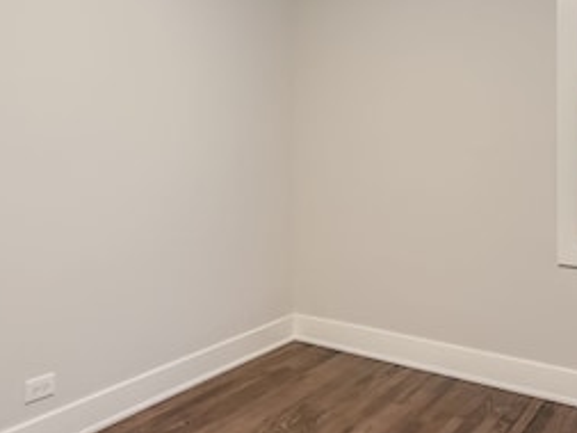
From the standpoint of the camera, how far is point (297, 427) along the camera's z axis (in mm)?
2983

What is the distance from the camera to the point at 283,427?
2.98 m

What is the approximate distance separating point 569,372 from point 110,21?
2.65 metres

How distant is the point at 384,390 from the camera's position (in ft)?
11.1

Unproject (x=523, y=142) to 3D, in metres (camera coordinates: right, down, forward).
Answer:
(1.15, -0.38, 3.18)

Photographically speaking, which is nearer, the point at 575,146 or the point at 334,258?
the point at 575,146

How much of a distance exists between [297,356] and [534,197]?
5.17 feet

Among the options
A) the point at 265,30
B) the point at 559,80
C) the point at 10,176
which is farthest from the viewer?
the point at 265,30

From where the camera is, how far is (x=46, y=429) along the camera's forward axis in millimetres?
2700

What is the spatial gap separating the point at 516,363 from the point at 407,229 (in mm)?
844

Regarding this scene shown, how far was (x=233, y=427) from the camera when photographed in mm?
2967

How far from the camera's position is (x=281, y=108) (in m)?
3.87

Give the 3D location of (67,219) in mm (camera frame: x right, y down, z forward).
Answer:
(-904, 0, 2684)

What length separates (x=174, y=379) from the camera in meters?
3.29

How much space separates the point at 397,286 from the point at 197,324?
3.66ft

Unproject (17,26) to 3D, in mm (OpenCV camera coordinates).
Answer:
(-1029, -726, 2376)

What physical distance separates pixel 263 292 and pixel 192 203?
830 millimetres

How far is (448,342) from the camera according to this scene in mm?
3577

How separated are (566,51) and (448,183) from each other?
886mm

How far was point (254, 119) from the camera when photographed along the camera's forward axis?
3.66 meters

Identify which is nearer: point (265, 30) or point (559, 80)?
point (559, 80)

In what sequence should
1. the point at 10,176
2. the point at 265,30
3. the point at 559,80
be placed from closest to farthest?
1. the point at 10,176
2. the point at 559,80
3. the point at 265,30

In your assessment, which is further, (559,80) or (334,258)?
(334,258)
